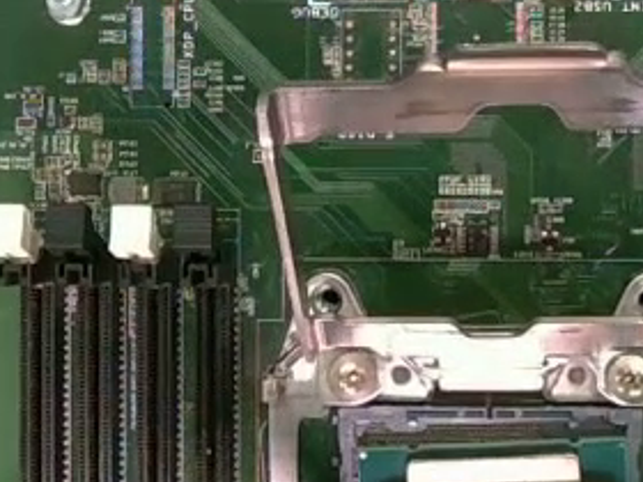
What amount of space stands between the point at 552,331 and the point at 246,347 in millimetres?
53

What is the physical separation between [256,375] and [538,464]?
0.050 meters

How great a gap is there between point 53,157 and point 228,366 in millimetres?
48

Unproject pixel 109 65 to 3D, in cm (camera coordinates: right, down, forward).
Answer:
(-3.7, -3.1, 16.3)

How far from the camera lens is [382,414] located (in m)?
0.154

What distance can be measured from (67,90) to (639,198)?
0.336 feet

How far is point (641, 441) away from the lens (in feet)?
0.502

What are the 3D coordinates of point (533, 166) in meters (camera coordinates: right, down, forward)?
(0.037, -0.013, 0.155)

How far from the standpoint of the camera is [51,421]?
163 millimetres

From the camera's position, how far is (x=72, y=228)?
14.6 centimetres

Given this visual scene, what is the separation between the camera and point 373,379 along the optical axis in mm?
153

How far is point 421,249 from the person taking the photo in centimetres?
15.8

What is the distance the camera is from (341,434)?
156 millimetres

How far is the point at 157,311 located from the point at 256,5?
0.184ft

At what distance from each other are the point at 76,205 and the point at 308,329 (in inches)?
1.69

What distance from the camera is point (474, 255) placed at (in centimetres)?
15.7

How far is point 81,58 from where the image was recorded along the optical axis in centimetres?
16.4

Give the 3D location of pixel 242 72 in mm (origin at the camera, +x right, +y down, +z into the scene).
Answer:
(-14, -30, 160)
